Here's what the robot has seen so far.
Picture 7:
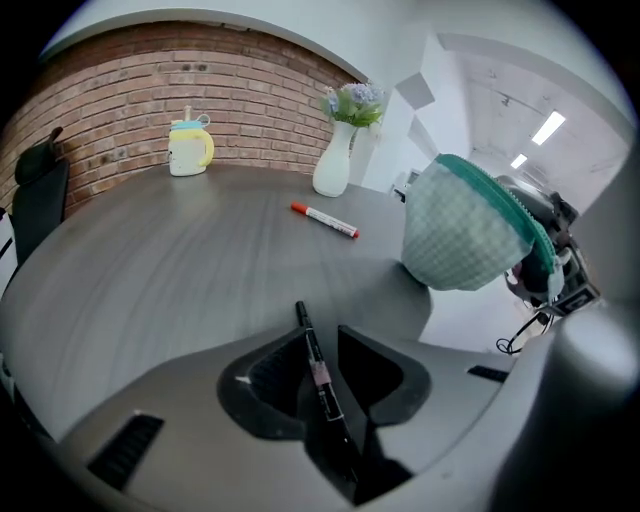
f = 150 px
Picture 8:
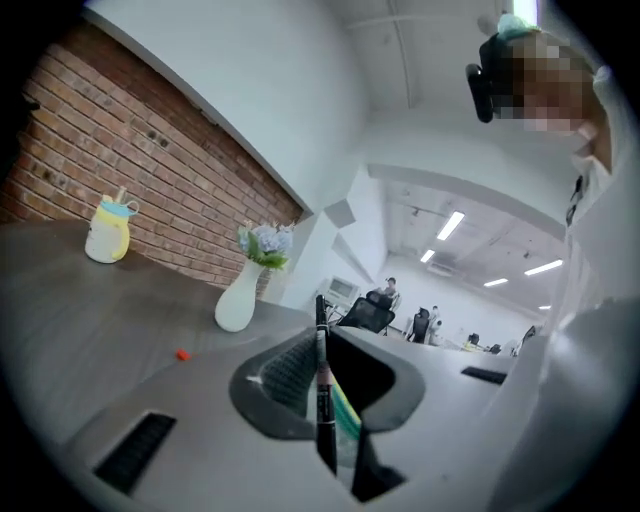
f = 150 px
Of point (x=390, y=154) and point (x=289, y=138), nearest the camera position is point (x=289, y=138).
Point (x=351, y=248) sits 235 cm from the camera.
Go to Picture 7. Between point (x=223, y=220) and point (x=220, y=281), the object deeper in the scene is point (x=223, y=220).
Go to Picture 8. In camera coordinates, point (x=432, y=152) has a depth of 110 cm.
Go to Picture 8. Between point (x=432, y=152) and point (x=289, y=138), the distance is 133 cm.
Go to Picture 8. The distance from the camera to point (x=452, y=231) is 305 cm.
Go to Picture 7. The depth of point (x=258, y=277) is 15 cm.
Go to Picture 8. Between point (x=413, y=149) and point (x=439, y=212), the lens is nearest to point (x=413, y=149).
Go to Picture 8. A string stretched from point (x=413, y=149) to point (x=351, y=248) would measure 157 cm.
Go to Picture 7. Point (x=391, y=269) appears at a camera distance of 22 cm.
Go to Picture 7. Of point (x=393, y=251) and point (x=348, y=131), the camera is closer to point (x=393, y=251).
